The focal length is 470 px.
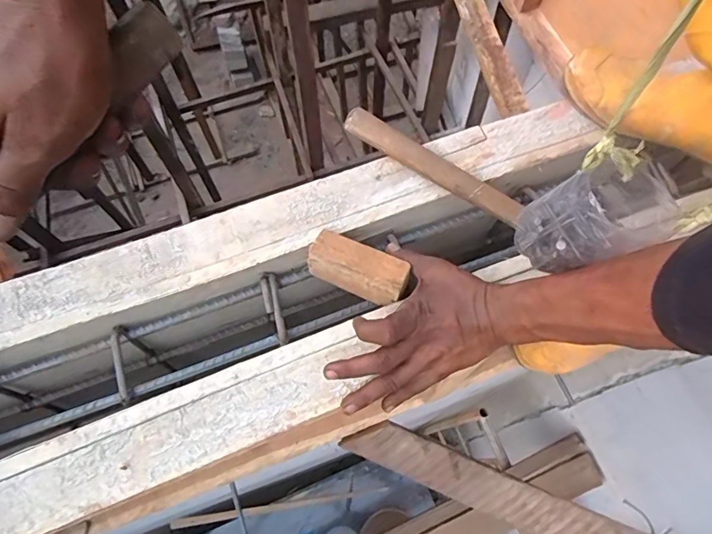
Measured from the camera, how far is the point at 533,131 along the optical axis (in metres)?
0.554

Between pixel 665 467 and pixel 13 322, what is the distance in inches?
67.32

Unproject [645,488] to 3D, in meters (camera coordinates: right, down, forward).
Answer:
(0.916, 0.700, 1.491)

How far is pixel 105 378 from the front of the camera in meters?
0.581

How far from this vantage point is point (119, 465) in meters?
0.422

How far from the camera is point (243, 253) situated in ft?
1.620

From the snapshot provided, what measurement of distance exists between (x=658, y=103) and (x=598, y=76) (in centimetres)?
7.2

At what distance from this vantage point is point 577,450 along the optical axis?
1.713 metres

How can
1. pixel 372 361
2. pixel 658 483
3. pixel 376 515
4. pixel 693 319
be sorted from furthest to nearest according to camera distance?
pixel 376 515 → pixel 658 483 → pixel 372 361 → pixel 693 319

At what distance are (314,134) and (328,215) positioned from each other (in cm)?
162.9

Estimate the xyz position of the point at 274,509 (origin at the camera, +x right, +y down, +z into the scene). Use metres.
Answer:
(-0.454, 1.348, 2.624)

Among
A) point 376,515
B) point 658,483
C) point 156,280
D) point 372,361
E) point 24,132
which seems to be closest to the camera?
point 24,132

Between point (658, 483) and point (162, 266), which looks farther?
point (658, 483)

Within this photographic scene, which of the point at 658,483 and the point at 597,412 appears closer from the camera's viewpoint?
the point at 658,483

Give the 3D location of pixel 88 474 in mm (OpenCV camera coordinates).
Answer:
(-237, 185, 419)

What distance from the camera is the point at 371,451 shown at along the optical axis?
728 millimetres

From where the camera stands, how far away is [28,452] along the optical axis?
42.3 cm

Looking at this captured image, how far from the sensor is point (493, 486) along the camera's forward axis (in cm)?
71.2

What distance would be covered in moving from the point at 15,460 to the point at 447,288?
42.0 centimetres

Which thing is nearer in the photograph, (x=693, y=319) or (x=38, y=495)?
(x=693, y=319)

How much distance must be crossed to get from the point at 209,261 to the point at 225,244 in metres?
0.024

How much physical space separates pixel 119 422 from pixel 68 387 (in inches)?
7.85

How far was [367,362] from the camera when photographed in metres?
0.410
